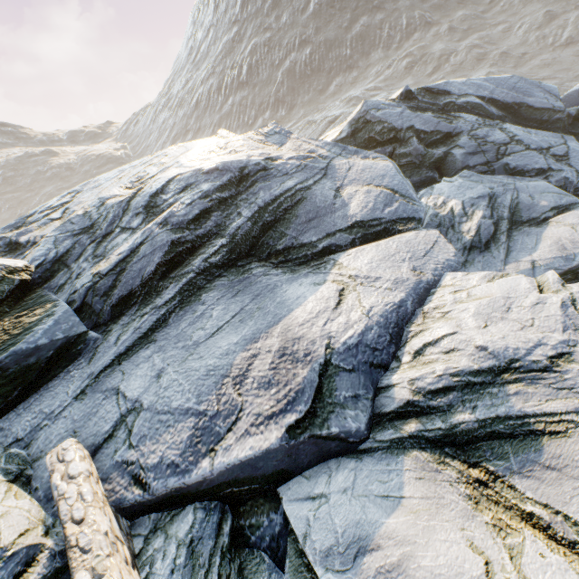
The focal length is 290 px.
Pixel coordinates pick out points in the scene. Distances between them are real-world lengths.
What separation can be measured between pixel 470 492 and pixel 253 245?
7916 millimetres

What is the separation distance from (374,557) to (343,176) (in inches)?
443

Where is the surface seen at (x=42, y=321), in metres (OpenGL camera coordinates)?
(-6.02, -0.78, -7.07)

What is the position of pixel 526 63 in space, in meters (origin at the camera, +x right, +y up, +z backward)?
(36.81, 34.99, -44.88)

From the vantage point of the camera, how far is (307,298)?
7.11m

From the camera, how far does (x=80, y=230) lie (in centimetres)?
1003

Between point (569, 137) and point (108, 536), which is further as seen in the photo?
point (569, 137)

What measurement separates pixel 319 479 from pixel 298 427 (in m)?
1.07

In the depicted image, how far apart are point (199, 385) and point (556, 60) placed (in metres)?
66.0

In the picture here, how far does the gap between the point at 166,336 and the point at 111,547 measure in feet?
13.6

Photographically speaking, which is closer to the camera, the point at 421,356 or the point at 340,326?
the point at 421,356

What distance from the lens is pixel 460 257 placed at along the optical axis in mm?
7633

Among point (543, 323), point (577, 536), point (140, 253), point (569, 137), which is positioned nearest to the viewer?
point (577, 536)

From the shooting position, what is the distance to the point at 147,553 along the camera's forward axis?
4.30m

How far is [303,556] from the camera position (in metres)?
4.50

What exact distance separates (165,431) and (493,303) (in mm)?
6524

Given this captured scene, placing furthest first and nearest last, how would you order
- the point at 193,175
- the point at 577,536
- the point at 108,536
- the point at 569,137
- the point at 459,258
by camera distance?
the point at 569,137 > the point at 193,175 > the point at 459,258 > the point at 108,536 > the point at 577,536

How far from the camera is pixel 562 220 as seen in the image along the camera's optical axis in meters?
9.88

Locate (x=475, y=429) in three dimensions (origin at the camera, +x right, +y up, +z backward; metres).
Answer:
(2.79, -2.10, -4.35)

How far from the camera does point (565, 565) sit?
3.10 m

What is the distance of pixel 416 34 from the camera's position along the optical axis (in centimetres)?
6444

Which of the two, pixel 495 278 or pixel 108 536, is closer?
pixel 108 536

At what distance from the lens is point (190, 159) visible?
1191 centimetres
